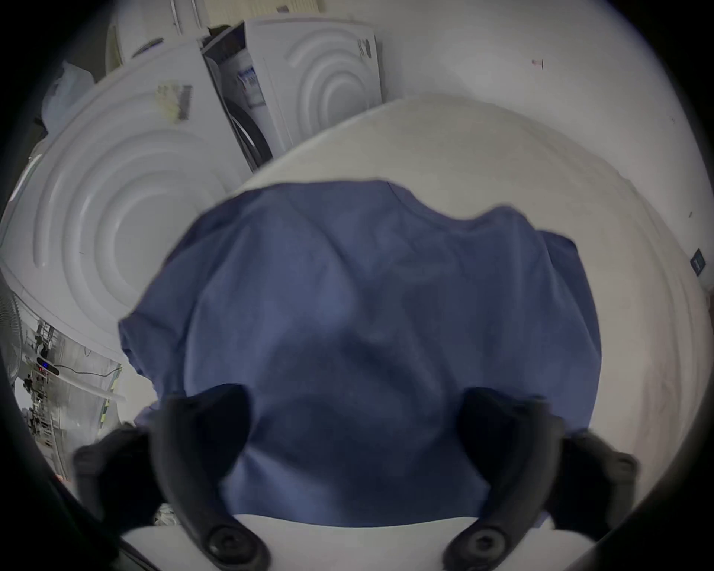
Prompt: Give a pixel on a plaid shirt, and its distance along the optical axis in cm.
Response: There isn't a plaid shirt in this view.

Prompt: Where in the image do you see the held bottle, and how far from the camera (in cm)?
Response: This image doesn't seem to have a held bottle in it.

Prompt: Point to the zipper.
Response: I don't see the zipper anywhere in the frame.

Prompt: How far is the blue shirt seen at (366, 308) from me, looking through this camera (cm)? Use a full sentence.
Response: Along the camera's viewing axis, the blue shirt seen at (366, 308) is 13.3 cm out.

